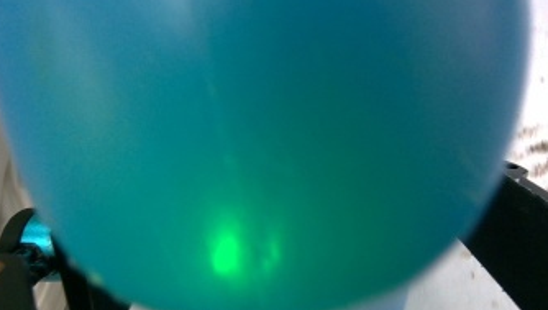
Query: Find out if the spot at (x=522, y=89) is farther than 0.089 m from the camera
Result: Yep.
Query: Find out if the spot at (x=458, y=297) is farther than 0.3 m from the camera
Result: Nope.
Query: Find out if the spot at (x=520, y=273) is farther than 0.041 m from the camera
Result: Yep.
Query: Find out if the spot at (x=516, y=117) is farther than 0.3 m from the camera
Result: Nope.
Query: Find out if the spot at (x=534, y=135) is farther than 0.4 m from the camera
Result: Nope.
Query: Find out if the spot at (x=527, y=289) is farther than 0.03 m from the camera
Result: Yep.
